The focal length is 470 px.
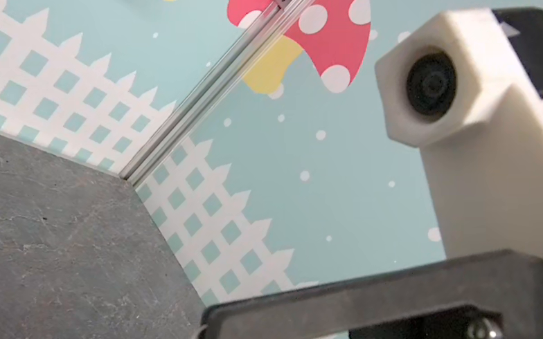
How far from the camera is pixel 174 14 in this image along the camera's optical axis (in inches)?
27.73

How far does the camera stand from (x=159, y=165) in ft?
2.848

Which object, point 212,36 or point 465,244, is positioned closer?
point 465,244

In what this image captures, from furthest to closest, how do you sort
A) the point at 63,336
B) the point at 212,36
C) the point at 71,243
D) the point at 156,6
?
the point at 212,36 → the point at 156,6 → the point at 71,243 → the point at 63,336

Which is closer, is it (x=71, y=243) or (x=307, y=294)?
(x=307, y=294)

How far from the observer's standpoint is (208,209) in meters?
0.811

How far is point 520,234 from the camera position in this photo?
151 mm

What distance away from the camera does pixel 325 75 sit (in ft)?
2.601

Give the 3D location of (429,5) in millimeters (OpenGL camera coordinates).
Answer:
(219, 218, -761)

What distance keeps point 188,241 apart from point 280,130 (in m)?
0.241

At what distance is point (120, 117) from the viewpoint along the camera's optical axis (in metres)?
0.766

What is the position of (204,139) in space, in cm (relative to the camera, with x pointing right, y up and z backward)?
(-12.6, 5.0, -84.6)

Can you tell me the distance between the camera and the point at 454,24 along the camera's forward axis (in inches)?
5.84

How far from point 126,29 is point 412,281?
632 millimetres

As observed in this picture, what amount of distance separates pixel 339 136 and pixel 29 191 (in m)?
0.464

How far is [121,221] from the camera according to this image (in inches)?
26.93

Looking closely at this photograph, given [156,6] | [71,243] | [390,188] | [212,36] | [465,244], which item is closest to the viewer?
[465,244]

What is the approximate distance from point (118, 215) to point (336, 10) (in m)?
0.467

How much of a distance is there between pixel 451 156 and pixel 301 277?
1.933ft

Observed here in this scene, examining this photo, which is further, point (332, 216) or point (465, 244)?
point (332, 216)

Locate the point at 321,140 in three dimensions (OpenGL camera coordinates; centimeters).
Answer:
(7.2, 3.9, -77.0)

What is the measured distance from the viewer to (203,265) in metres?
0.791

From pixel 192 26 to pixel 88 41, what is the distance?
0.179m
